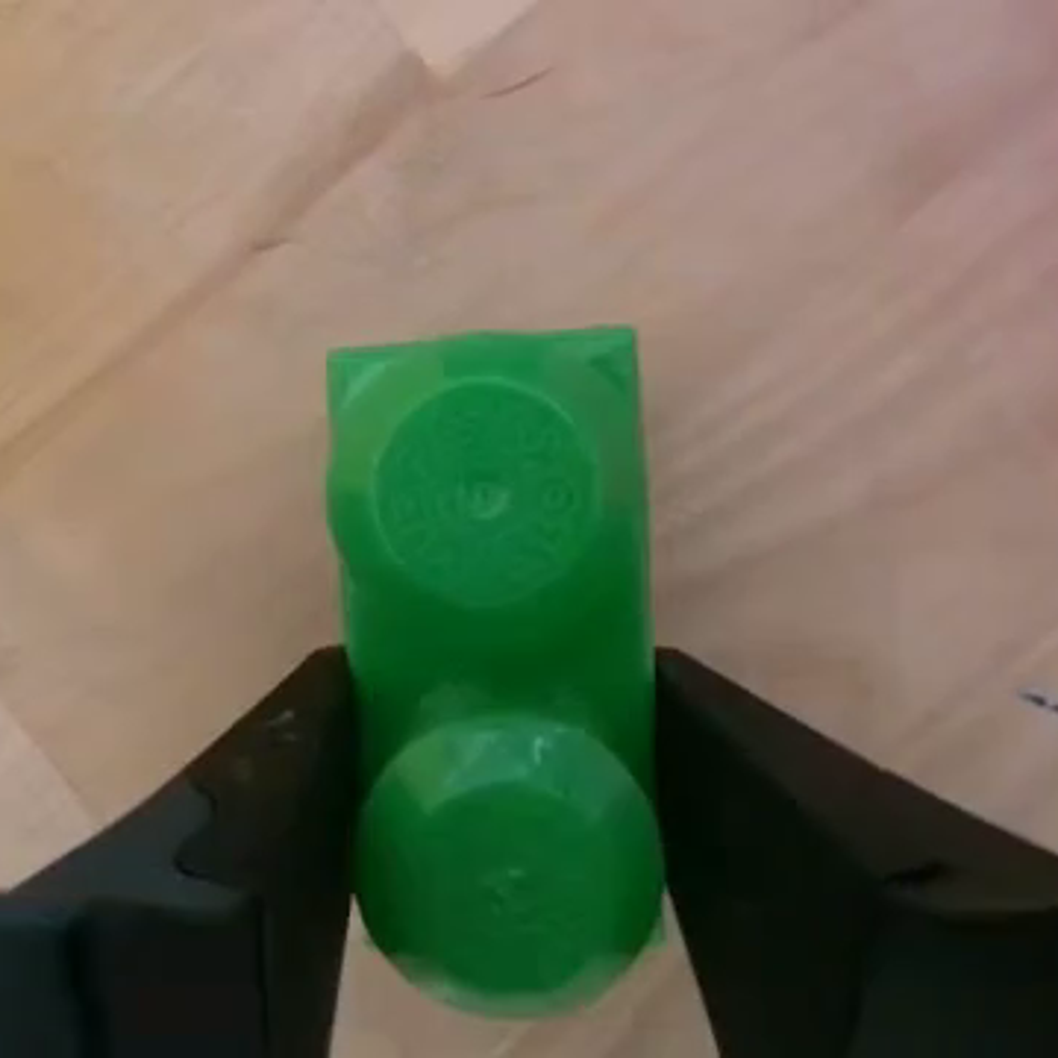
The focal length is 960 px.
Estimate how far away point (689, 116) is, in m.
0.11
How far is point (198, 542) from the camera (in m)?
0.12
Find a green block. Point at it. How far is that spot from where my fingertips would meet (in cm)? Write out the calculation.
Where the fingertips would meet: pixel (492, 704), depth ≈ 11.0 cm
Green block: pixel (486, 421), depth ≈ 7.9 cm
Forward = object depth - fingertip depth = 7.9 - 11.0 = -3.1 cm
Right of the fingertips ≈ -0.3 cm
Down from the fingertips ≈ -2.9 cm
Straight-line distance = sqrt(forward^2 + right^2 + down^2) = sqrt((-3.1)^2 + (-0.3)^2 + (-2.9)^2) = 4.3 cm
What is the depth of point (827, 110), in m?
0.11
